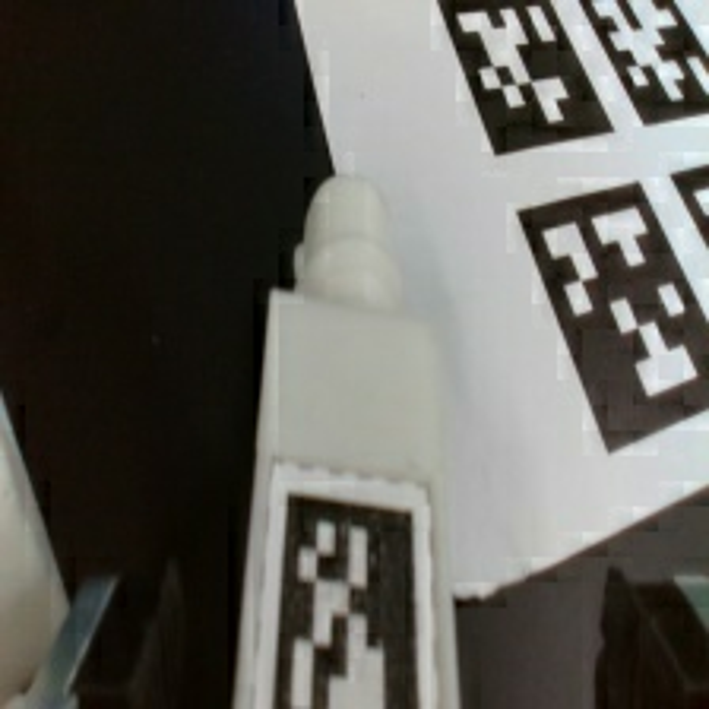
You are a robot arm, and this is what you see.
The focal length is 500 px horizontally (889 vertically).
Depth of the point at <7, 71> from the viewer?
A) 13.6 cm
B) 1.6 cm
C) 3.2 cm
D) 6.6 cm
A
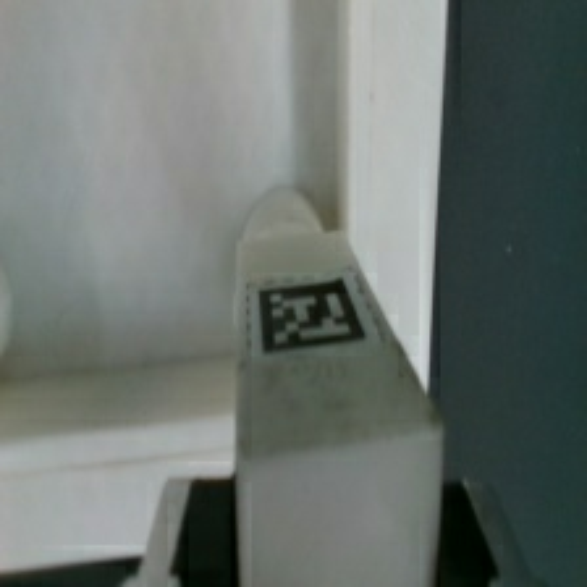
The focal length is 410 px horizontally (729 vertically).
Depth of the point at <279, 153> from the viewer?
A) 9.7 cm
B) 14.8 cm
B
